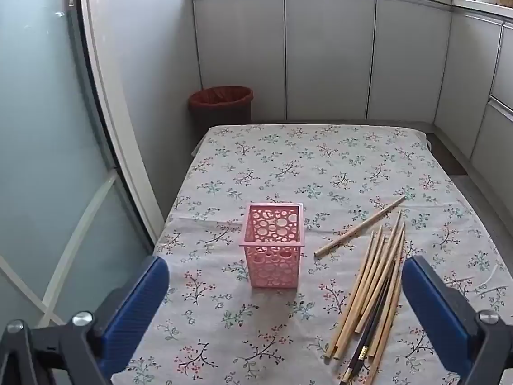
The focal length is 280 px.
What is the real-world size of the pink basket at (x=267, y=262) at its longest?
about 4.7 inches
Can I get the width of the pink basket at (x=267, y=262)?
about 2.8 inches
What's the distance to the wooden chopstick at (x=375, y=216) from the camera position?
about 18.9 inches
